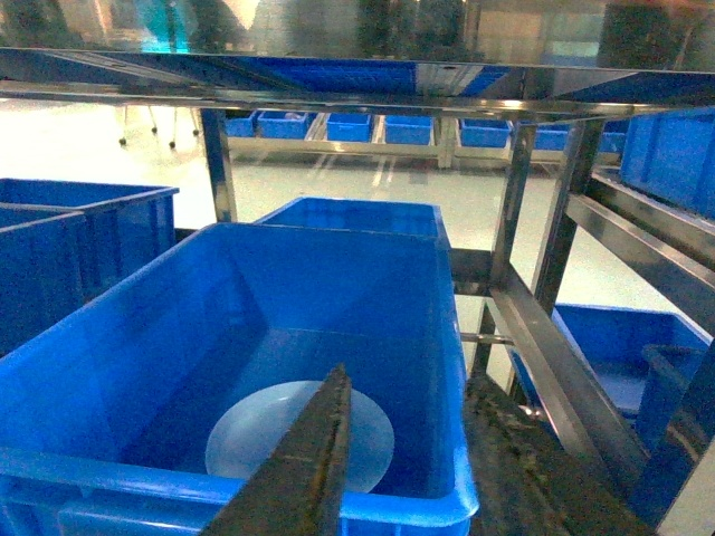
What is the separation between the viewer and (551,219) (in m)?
0.927

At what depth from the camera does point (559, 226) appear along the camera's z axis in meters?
0.920

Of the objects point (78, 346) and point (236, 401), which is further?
point (236, 401)

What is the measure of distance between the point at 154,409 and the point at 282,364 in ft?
0.548

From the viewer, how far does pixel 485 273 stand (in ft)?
3.135

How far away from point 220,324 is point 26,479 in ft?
1.421

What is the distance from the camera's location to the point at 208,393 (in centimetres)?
55.0

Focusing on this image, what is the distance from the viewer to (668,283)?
1.697ft

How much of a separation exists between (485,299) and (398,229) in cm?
27.0

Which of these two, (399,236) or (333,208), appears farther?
(333,208)

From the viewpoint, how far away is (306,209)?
1073mm

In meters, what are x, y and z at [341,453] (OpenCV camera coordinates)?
(-0.005, 0.036, 0.092)

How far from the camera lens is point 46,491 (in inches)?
9.30

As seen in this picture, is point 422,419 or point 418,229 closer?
point 422,419

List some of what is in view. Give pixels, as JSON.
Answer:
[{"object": "large blue crate", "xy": [334, 292]}]

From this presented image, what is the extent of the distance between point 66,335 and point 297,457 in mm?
368

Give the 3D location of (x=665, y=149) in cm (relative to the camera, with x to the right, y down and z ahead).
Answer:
(51.5, -22.3, 76.3)

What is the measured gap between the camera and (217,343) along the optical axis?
64.8 centimetres
